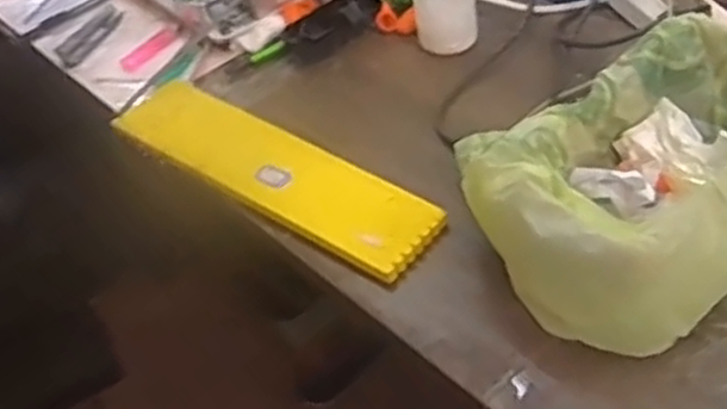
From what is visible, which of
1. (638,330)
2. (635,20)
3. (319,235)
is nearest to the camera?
(638,330)

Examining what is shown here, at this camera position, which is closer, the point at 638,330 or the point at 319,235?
the point at 638,330

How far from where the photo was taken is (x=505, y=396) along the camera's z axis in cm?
61.0

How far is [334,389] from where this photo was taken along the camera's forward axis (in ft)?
4.378

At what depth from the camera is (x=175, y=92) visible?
0.880 metres

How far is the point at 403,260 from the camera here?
70.6 centimetres

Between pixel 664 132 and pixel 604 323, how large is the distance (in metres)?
0.183

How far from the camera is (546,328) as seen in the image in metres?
0.639

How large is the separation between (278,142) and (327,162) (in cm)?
5.3

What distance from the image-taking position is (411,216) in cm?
73.5

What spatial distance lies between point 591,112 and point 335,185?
0.239m

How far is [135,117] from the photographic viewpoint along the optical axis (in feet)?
2.826

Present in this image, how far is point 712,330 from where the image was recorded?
0.618 meters

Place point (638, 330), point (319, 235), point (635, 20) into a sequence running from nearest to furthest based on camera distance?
point (638, 330) → point (319, 235) → point (635, 20)

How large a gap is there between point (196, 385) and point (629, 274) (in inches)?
35.19

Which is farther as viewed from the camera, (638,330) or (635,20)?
(635,20)

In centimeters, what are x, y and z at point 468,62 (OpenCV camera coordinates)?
(10.8, -14.5, 88.1)

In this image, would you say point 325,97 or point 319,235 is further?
point 325,97

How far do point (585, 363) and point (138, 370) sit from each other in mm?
844

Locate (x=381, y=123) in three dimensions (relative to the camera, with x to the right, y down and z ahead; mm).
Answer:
(20, -82, 884)

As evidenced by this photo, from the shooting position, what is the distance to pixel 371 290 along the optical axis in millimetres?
698

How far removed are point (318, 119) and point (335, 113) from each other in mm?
19

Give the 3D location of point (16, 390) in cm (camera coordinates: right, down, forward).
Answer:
(-32.8, 17.8, 91.2)
